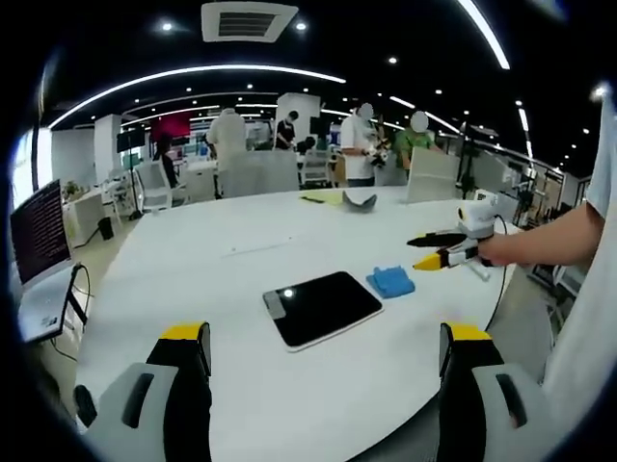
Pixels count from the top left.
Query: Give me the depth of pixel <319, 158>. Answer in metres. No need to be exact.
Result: 3.15 metres.
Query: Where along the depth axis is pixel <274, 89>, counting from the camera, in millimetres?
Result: 4698 millimetres.
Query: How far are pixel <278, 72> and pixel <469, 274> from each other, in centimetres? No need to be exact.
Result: 535 centimetres.
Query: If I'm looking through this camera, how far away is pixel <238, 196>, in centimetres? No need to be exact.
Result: 113 centimetres.
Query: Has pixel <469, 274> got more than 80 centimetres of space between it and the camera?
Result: No.
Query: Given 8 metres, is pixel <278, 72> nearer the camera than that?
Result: Yes.
